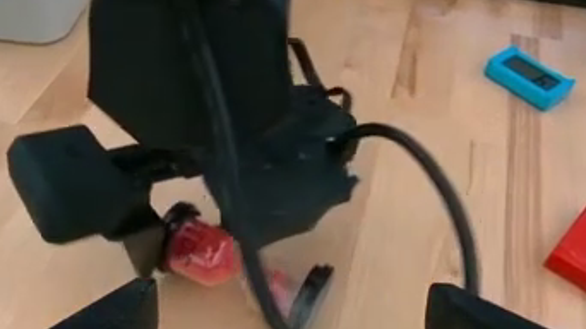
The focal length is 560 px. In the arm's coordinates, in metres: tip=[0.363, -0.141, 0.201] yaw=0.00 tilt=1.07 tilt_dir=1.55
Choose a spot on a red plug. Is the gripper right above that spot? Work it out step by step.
Red plug: at (199, 249)
Spot straight below the gripper: below the picture
Error right in the picture ≈ -0.025 m
Error up in the picture ≈ 0.113 m
Picture right, in the arm's axes = (cos(yaw), sin(yaw)) = (cos(0.00), sin(0.00)) = (1.000, 0.000)
Picture up, in the arm's axes = (-sin(yaw), cos(yaw)) = (0.000, 1.000)
Move = error right × picture right + error up × picture up = -0.025 × (1.000, 0.000) + 0.113 × (0.000, 1.000) = (-0.025, 0.113) m
Target = tip + move = (0.363, -0.141) + (-0.025, 0.113) = (0.338, -0.028) m
Distance to move = √((-0.025)² + 0.113²) = 0.116 m
Lined up (within 0.02 m)? 0.116 ≥ 0.02, so no
